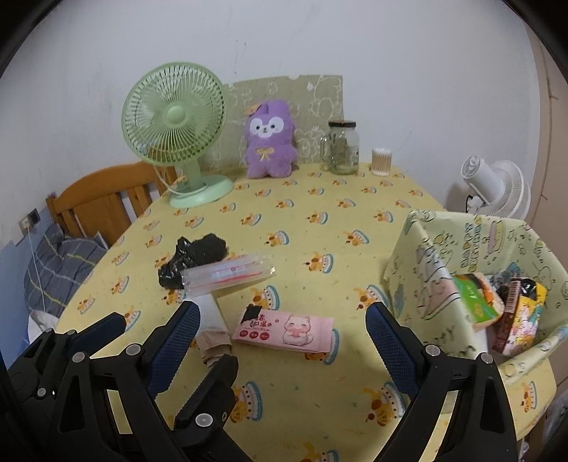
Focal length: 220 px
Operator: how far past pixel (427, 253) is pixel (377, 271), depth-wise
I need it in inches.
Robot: 4.8 inches
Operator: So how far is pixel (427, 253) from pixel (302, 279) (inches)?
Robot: 6.0 inches
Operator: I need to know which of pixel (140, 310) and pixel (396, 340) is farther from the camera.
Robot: Pixel (140, 310)
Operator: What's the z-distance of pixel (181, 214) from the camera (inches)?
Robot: 17.2 inches
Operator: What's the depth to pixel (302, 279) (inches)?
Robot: 10.0 inches
